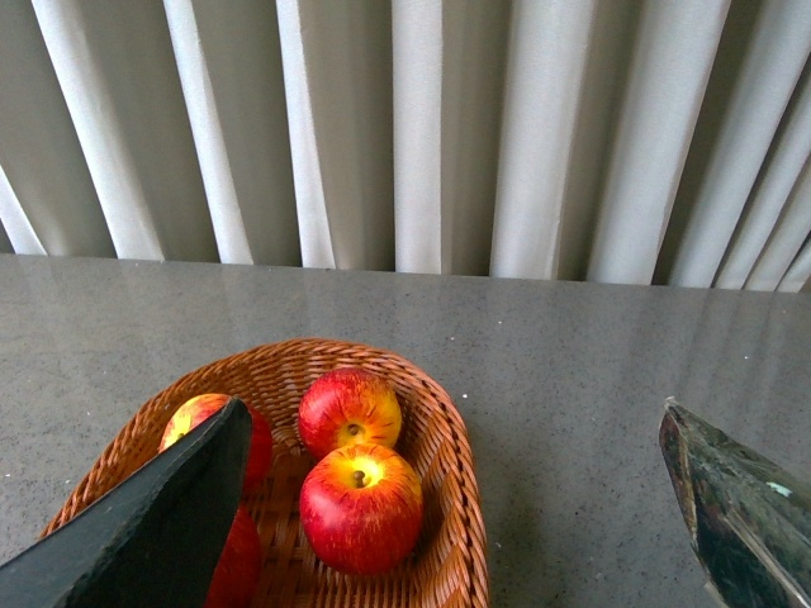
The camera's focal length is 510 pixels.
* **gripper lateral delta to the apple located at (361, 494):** 0.032 m left
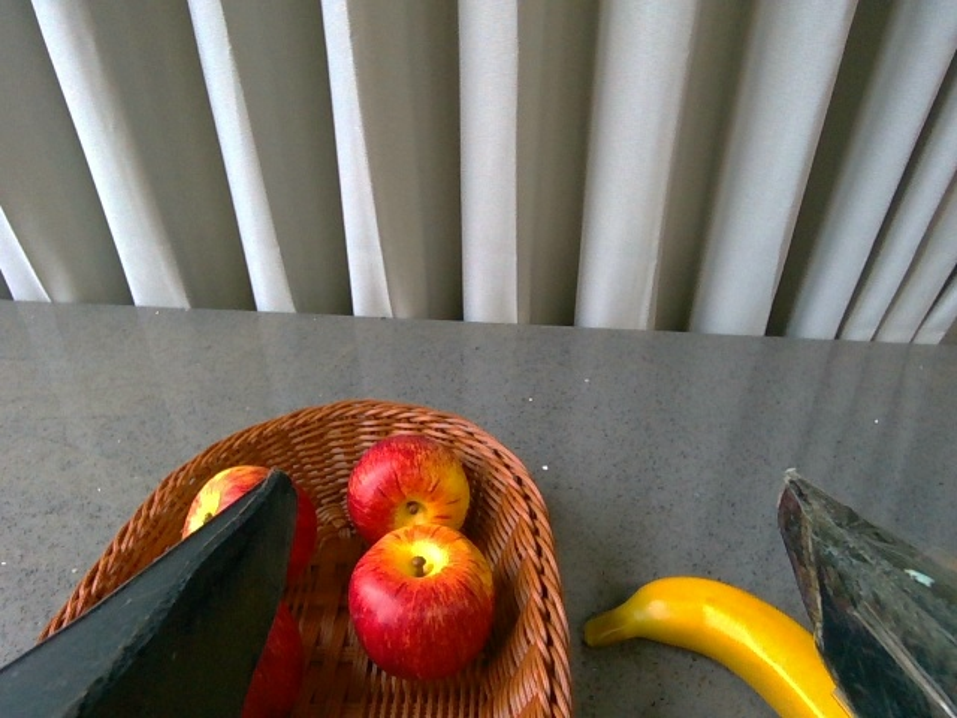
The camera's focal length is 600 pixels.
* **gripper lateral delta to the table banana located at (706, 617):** 0.118 m right
